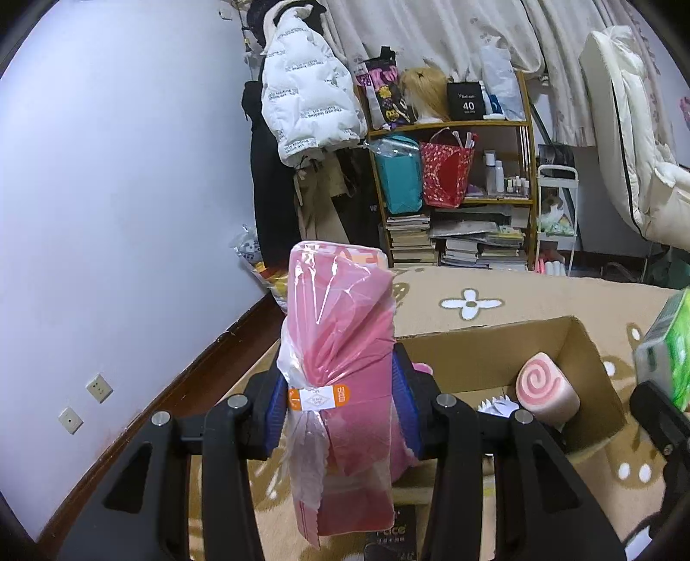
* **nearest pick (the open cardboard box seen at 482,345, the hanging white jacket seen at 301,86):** the open cardboard box
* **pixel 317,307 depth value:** 0.098 m
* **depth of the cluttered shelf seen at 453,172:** 0.874 m
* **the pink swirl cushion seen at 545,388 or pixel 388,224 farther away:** pixel 388,224
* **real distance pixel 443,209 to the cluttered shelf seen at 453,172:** 0.220 m
